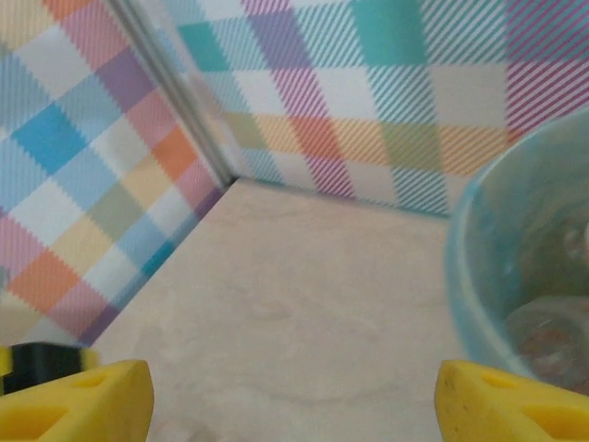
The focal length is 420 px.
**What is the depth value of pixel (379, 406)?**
roughly 19.7 inches

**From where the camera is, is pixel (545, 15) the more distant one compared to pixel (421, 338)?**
no

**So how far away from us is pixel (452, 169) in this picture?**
roughly 24.0 inches

